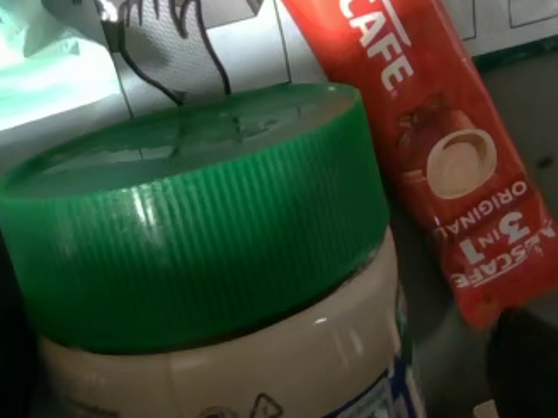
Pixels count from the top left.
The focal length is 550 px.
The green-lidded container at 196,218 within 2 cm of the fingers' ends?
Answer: No.
